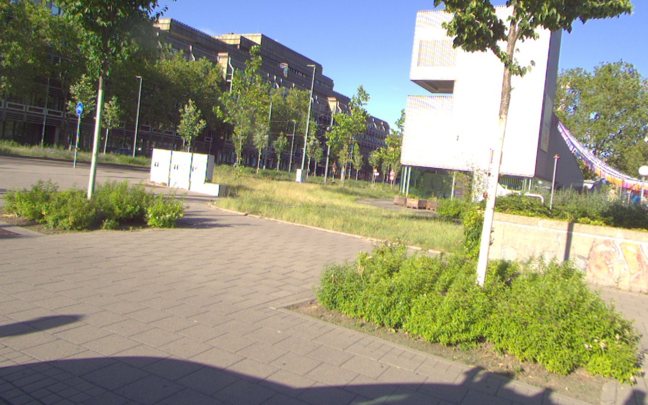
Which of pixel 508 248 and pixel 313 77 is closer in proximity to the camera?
pixel 508 248

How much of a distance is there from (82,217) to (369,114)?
31.4 meters

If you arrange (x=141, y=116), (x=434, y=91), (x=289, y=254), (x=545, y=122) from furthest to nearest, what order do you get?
(x=141, y=116)
(x=434, y=91)
(x=545, y=122)
(x=289, y=254)

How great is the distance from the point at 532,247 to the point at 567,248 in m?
0.58

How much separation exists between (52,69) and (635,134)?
7456 centimetres

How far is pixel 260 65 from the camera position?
2630cm

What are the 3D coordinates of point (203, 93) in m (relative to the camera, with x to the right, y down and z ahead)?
(-19.47, -17.19, 80.48)

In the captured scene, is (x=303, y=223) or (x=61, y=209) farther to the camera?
(x=303, y=223)

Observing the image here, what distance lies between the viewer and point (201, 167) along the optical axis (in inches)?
757

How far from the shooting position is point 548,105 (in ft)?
104

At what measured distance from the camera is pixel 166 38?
9416 millimetres

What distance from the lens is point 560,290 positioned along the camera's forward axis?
4.94 meters

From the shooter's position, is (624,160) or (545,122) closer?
(545,122)

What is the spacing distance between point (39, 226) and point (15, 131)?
7164cm

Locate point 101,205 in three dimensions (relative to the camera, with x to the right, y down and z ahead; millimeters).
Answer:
(-3799, 39, 8661)

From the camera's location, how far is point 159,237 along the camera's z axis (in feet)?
26.5

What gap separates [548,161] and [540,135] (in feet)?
14.4

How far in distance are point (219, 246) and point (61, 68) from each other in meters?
60.4

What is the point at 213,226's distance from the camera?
958 centimetres

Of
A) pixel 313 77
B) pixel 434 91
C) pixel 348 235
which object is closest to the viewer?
pixel 348 235

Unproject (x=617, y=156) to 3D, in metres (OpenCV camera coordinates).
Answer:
(40.39, -6.08, 64.41)

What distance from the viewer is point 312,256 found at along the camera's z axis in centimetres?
764

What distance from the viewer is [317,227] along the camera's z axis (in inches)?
439
